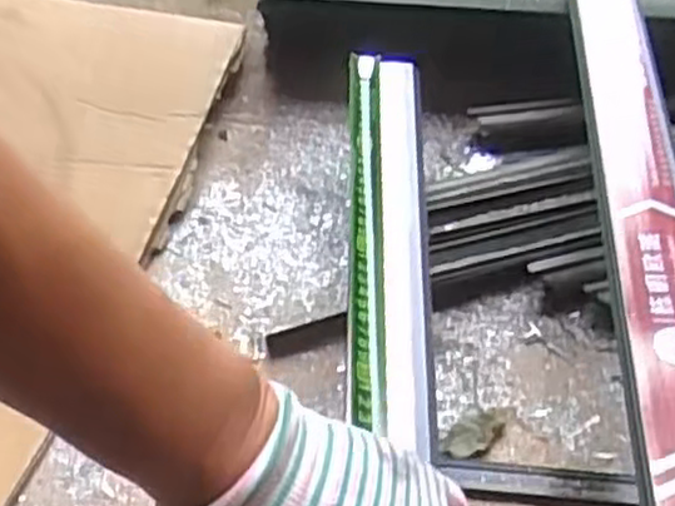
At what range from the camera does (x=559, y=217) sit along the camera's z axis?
0.672 m

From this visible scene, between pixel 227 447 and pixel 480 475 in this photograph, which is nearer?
pixel 227 447

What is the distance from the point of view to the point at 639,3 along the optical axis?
27.55 inches

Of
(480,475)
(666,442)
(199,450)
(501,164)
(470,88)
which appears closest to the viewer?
(199,450)

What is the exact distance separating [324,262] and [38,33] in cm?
35.8

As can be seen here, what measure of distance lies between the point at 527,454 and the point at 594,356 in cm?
9.1

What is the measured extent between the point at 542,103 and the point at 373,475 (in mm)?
454

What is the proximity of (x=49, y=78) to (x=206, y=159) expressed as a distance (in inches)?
6.36

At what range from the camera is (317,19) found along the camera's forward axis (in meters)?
0.766

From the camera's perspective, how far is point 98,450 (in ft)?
1.101

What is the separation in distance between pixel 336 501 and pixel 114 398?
9.6 centimetres

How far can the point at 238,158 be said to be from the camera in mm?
768

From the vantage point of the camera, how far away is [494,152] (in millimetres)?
735

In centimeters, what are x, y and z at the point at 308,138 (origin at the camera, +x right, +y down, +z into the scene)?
(-2.4, -9.5, 76.7)

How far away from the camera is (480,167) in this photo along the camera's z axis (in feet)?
2.382

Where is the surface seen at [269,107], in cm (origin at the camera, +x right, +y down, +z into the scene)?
(-5.8, -12.4, 79.1)

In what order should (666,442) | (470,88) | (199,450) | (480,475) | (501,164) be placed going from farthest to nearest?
(470,88) → (501,164) → (480,475) → (666,442) → (199,450)

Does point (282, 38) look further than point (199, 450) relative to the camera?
Yes

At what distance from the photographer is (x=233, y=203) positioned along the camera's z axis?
2.396 feet

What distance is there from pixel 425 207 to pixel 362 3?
0.181 m

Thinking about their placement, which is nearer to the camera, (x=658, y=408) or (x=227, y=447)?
(x=227, y=447)

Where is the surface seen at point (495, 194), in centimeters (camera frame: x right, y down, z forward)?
(12.2, -4.5, 70.2)

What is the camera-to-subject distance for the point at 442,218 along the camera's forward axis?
27.21 inches
